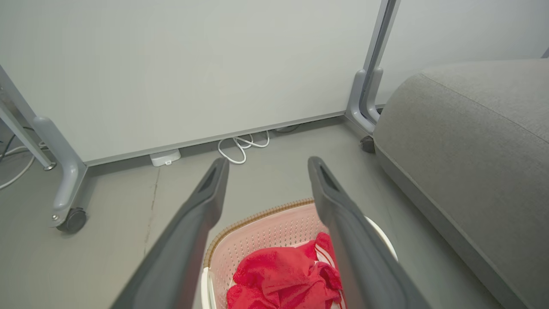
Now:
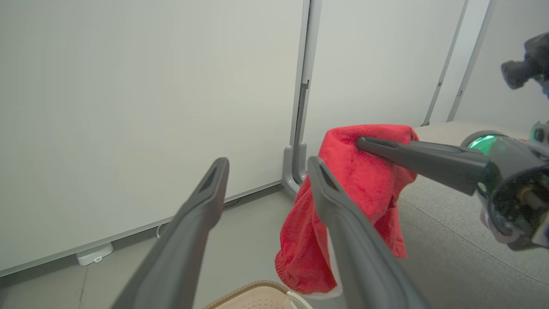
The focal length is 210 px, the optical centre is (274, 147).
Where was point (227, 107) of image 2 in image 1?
[298, 11]
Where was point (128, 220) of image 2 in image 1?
[194, 130]
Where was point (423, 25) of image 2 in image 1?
out of view
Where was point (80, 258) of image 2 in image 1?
[153, 159]
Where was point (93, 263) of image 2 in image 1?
[164, 165]
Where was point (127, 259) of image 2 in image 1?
[193, 165]
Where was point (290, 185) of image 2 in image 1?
[355, 117]
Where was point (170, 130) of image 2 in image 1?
[235, 34]
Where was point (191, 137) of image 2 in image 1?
[256, 46]
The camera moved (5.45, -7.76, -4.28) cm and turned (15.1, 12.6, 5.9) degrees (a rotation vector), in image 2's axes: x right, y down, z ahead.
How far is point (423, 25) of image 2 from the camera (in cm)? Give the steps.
Match in image 1: out of view, so can't triangulate
Depth ≈ 97.3 cm
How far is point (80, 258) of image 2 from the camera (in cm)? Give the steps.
Match in image 1: (153, 159)
Lens distortion: too large to triangulate
Depth ≈ 59.2 cm
